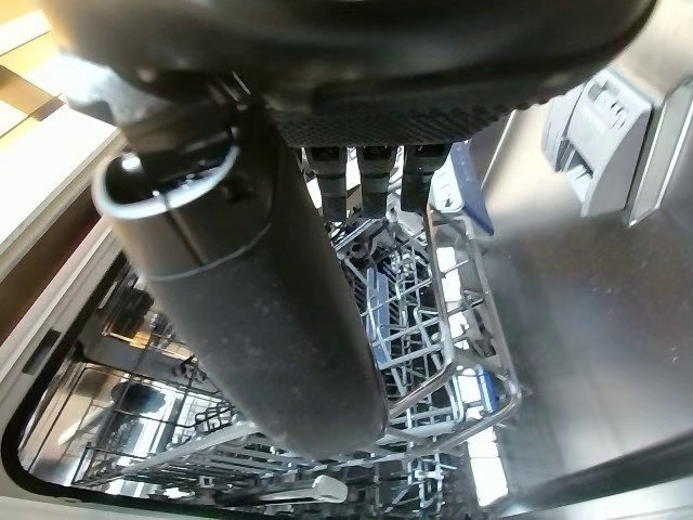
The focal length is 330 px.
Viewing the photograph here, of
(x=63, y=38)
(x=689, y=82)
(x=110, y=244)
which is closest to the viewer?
(x=63, y=38)

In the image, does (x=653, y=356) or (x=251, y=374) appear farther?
(x=653, y=356)

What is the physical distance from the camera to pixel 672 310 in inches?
8.98

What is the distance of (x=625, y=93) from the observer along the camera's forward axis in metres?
0.23

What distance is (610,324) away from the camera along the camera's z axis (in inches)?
10.85

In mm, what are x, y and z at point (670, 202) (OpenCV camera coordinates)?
(229, -47, 231)

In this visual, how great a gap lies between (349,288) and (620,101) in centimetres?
27.5

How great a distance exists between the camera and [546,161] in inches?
15.11

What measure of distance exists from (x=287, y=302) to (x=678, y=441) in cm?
29.9

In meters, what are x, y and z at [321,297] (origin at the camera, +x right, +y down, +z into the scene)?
(-0.005, 0.005, 0.063)

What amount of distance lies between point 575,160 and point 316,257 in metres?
0.33

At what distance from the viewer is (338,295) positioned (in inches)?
2.67

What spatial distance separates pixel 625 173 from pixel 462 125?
0.26m

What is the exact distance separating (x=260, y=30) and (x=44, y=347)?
0.28 meters

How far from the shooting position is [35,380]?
213 mm

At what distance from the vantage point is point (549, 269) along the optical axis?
0.35m

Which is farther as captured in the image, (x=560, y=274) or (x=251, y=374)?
(x=560, y=274)

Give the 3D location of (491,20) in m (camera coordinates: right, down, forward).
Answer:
(0.018, -0.032, 0.042)

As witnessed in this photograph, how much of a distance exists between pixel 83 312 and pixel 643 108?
41.4 cm

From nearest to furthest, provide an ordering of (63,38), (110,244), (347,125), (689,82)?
(63,38), (347,125), (689,82), (110,244)

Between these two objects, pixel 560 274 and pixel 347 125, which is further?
pixel 560 274

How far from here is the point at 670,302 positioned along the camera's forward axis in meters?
0.23

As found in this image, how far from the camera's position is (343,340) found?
0.07 metres
